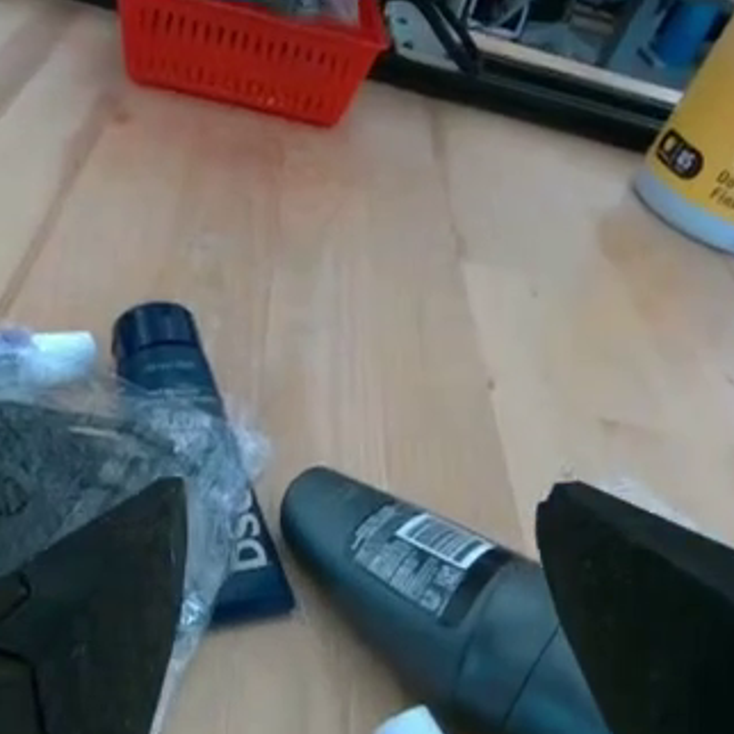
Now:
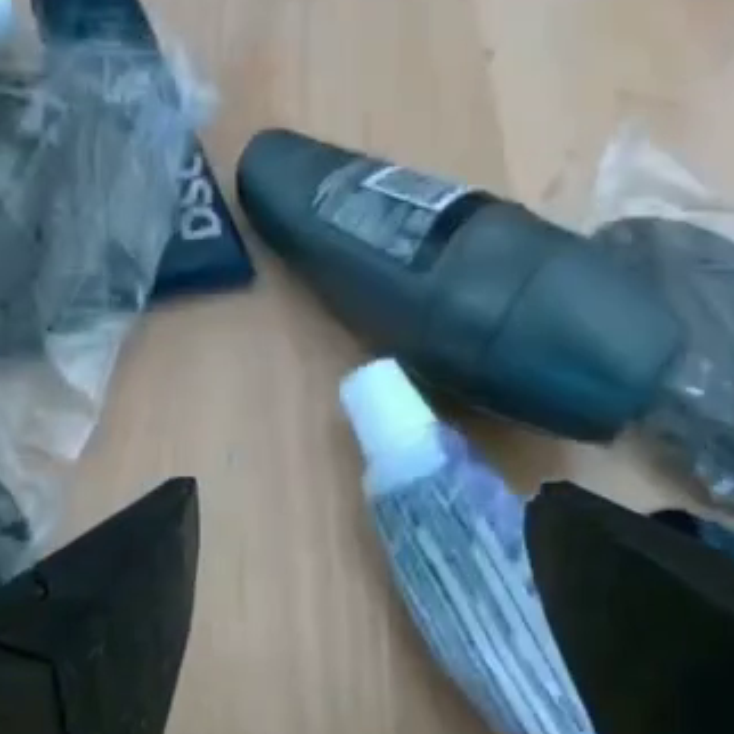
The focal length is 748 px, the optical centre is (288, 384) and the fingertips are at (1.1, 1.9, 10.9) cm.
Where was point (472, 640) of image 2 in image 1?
out of view
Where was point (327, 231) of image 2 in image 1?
[364, 575]
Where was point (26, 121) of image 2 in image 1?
[109, 467]
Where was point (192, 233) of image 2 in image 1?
[240, 564]
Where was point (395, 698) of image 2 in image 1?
out of view
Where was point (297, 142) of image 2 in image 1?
[336, 482]
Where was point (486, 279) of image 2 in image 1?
[509, 641]
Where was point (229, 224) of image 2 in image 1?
[272, 554]
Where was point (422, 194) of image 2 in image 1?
[449, 550]
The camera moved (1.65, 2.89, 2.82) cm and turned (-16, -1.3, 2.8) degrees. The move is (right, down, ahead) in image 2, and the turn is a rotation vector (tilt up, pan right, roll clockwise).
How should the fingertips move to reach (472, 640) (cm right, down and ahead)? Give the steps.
Match in image 1: out of view, so can't triangulate
Estimated depth: about 13.3 cm
Right of the camera = (x - centre x) * depth / focal length = (472 - 288) * 13.3 / 748 = 3.3 cm
Down from the camera = (y - centre y) * depth / focal length = (640 - 384) * 13.3 / 748 = 4.6 cm
Offset = (right, down, depth) - fingertips = (3.3, 4.6, 13.3) - (1.1, 1.9, 10.9) = (2.2, 2.7, 2.4) cm
Is that point where the fingertips would close? no
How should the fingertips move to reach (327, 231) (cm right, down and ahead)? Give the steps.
Match in image 1: (364, 575)
Lens distortion: small
Without the rotation = (364, 575) rotated by (16, 1.3, -2.8) degrees = (383, 358)
Shift in y = 358 - 231 = 127 px
Pixels from centre = 358 - 384 = -26 px
Depth = (focal length * move down - pixels from centre * move ahead) / shift = (748 * 2.89 - (-26) * 2.82) / 127 = (2161.72 - (-73.32)) / 127 = 2235.04 / 127 = 17.6 cm
Right of the camera = (x - centre x) * depth / focal length = (327 - 288) * 17.6 / 748 = 0.9 cm
Down from the camera = (y - centre y) * depth / focal length = (231 - 384) * 17.6 / 748 = -3.6 cm
Offset = (right, down, depth) - fingertips = (0.9, -3.6, 17.6) - (1.1, 1.9, 10.9) = (-0.2, -5.5, 6.7) cm
Is that point where the fingertips would close? no
